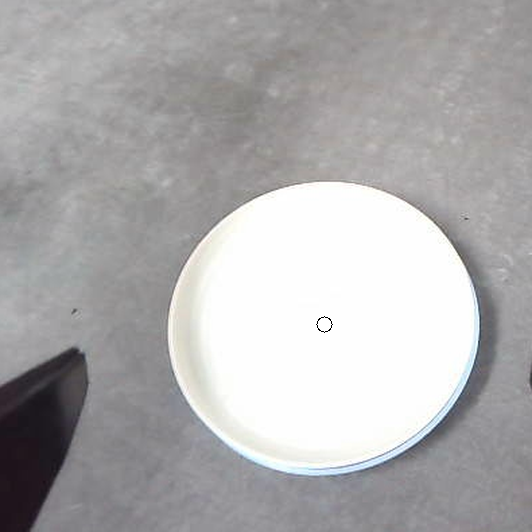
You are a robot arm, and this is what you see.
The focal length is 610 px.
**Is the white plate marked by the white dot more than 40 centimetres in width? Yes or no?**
no

